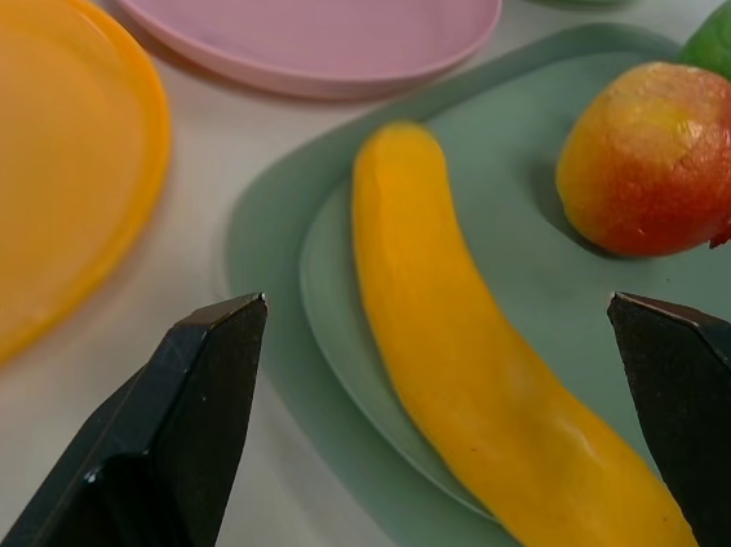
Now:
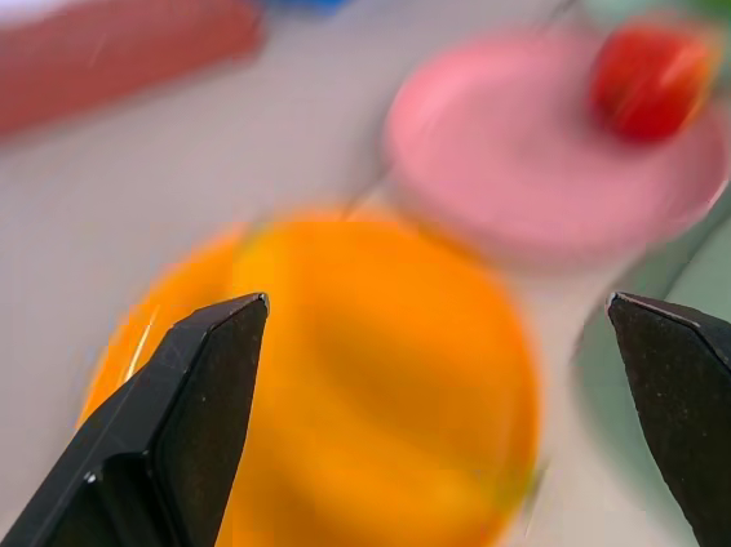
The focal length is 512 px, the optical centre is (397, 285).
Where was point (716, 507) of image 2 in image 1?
on the gripper
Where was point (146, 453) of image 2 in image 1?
on the gripper
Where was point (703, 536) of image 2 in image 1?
on the gripper
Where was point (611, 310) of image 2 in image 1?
on the gripper
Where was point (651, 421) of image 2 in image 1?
on the gripper
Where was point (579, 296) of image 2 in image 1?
[241, 175]
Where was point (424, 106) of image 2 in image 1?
out of view
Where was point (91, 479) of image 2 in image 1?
on the gripper
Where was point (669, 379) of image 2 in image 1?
on the gripper
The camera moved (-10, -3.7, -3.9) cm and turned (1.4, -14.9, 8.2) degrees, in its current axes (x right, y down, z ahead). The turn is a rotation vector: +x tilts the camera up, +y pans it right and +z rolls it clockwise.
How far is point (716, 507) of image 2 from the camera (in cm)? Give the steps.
Same point in image 1: it moves with the camera, so can't triangulate
Depth ≈ 7.2 cm
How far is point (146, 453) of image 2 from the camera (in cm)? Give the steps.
Same point in image 1: it moves with the camera, so can't triangulate
Depth ≈ 5.9 cm
